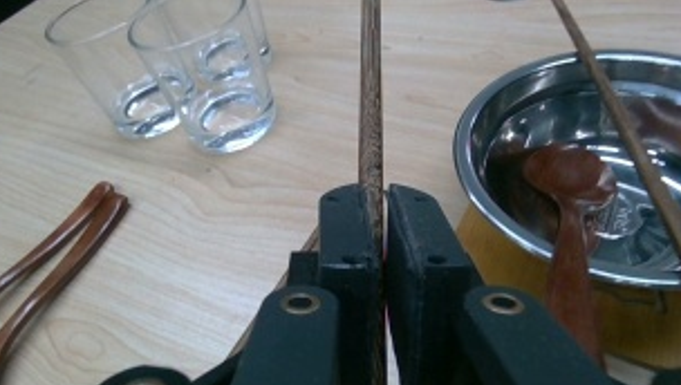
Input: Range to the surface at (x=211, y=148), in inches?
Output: That's 12.8in.
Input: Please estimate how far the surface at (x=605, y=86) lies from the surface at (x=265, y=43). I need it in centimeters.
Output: ~26.1cm
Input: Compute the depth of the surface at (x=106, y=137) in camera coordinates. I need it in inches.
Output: The surface at (x=106, y=137) sits about 14.4in away.
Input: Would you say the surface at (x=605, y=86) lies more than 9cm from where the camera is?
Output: yes
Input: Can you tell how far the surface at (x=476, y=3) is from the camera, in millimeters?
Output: Roughly 391mm from the viewpoint.
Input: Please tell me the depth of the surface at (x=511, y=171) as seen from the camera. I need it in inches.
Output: The surface at (x=511, y=171) sits about 9.4in away.
